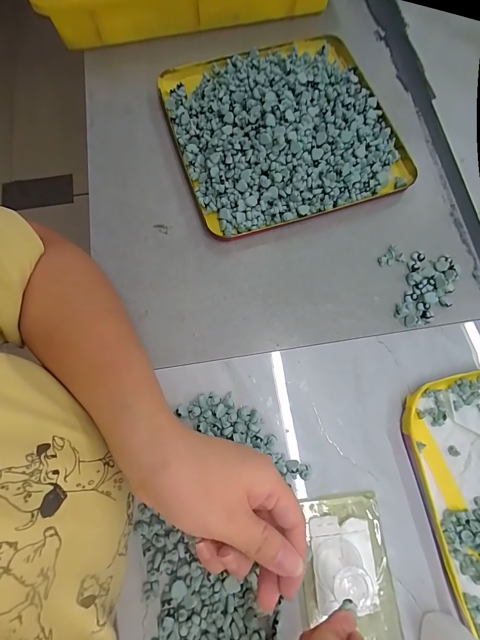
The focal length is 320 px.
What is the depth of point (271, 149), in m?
0.328
